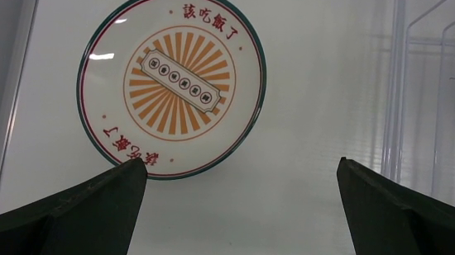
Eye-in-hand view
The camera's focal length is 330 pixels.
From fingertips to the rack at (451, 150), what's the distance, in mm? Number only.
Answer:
238
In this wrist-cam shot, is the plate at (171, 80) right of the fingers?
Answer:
no
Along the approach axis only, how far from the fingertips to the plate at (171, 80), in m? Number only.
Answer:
0.176
